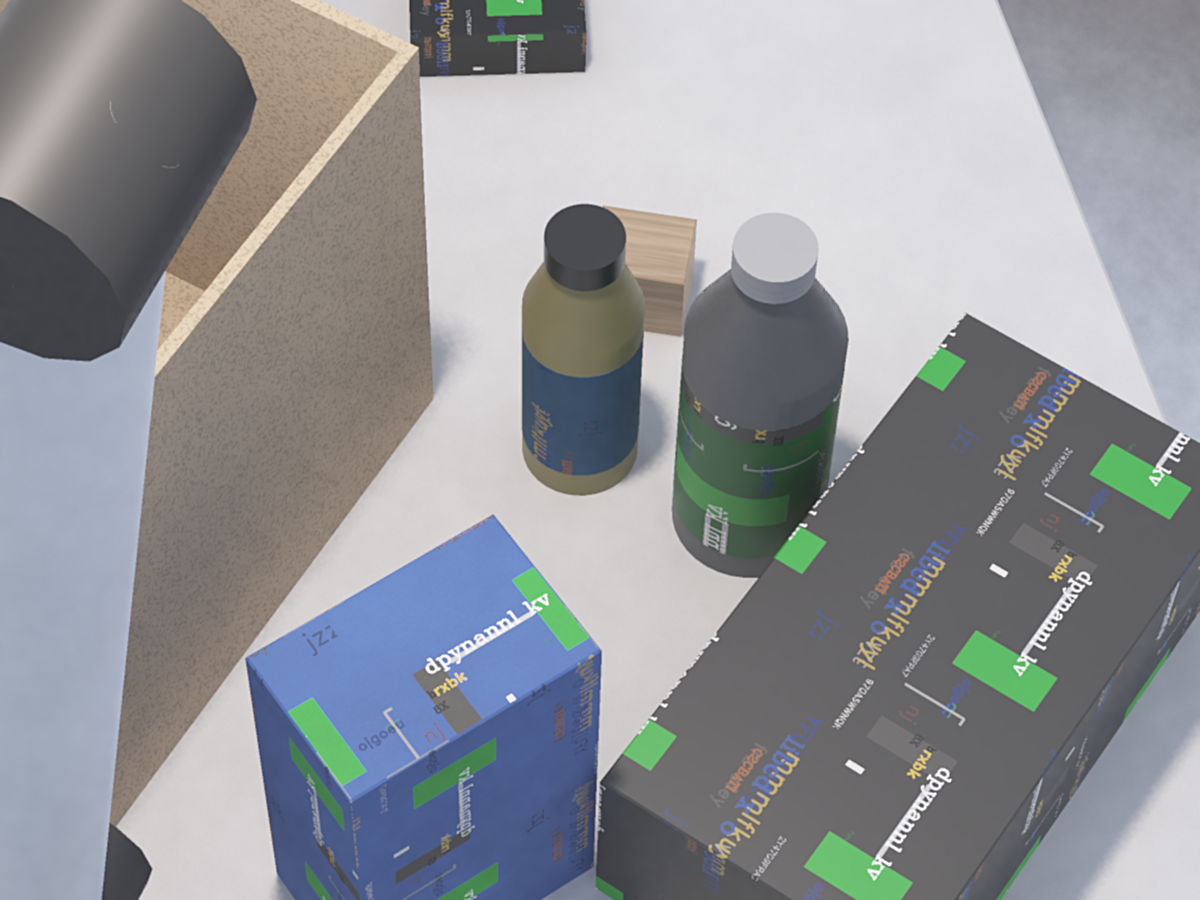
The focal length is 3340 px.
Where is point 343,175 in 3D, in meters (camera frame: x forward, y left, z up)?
(1.143, 0.088, 0.094)

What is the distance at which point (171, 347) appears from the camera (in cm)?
108.2

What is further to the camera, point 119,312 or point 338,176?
point 338,176

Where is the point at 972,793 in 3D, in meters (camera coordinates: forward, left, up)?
(1.149, -0.128, -0.118)

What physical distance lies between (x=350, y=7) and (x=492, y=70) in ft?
0.238

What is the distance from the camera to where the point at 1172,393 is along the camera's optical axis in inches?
91.04

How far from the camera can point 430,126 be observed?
1.411m

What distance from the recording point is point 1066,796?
4.039 ft

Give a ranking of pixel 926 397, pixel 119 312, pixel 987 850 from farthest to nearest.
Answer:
pixel 926 397
pixel 987 850
pixel 119 312

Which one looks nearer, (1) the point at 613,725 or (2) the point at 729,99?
(1) the point at 613,725

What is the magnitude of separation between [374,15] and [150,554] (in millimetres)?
380

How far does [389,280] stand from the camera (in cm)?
123.0

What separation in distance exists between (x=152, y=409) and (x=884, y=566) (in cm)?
27.7

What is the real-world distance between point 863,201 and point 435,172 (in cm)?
18.0

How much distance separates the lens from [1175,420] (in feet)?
7.547

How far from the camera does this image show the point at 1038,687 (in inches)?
46.12

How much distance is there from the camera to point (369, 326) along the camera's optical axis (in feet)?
4.044
